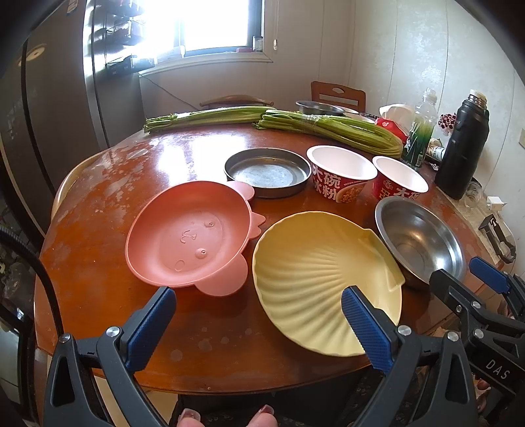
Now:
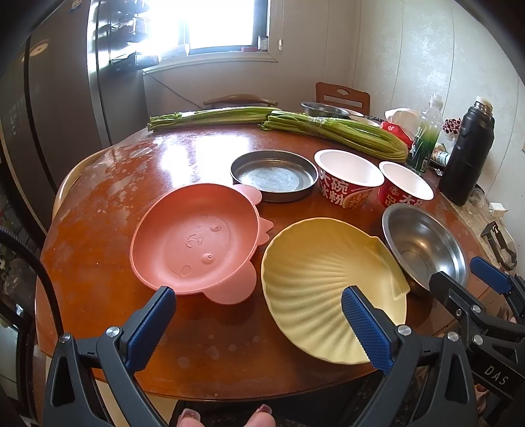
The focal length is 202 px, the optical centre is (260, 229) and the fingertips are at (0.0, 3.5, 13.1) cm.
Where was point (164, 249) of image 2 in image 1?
[159, 245]
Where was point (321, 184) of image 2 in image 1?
[314, 179]
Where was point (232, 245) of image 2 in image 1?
[225, 240]
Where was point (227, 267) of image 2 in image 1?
[219, 261]
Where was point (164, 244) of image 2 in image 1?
[159, 240]
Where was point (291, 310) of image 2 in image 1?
[282, 302]
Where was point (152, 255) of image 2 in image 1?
[146, 251]
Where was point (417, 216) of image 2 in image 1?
[412, 209]
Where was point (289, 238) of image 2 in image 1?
[281, 231]
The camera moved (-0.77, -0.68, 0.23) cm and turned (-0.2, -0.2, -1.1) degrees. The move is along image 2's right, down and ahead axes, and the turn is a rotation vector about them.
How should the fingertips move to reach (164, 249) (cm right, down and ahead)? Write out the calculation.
Match in image 1: (159, 245)
Lens distortion: small
Without the rotation = (159, 245) rotated by (0.2, 0.2, 1.1) degrees = (160, 242)
Disparity in y = 242 − 249 = -7 px, too small to triangulate
Depth ≈ 20.3 cm
Right of the camera ≈ -10.6 cm
Down from the camera ≈ 2.1 cm
Offset = (right, down, depth) − fingertips = (-10.6, 2.1, 20.3) − (0.0, 3.5, 13.1) = (-10.6, -1.4, 7.2) cm
Is that point where the fingertips would close? no
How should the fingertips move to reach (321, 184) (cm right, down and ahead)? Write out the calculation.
Match in image 1: (314, 179)
Lens distortion: small
Without the rotation = (314, 179) rotated by (0.2, 0.2, 1.1) degrees = (316, 179)
Disparity in x = 316 − 321 = -5 px, too small to triangulate
Depth ≈ 28.2 cm
Right of the camera ≈ 9.0 cm
Down from the camera ≈ -6.7 cm
Offset = (right, down, depth) − fingertips = (9.0, -6.7, 28.2) − (0.0, 3.5, 13.1) = (9.0, -10.2, 15.1) cm
Is that point where the fingertips would close? no
